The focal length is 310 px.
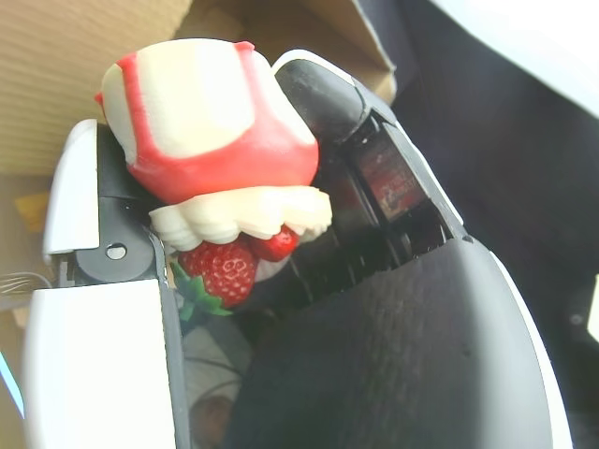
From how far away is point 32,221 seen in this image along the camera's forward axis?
0.291 meters

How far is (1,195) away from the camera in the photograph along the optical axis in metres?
0.273

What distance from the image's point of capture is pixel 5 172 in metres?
0.260

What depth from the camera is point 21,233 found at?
1.034 ft

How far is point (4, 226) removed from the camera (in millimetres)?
296

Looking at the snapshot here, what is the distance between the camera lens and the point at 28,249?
33.5 cm
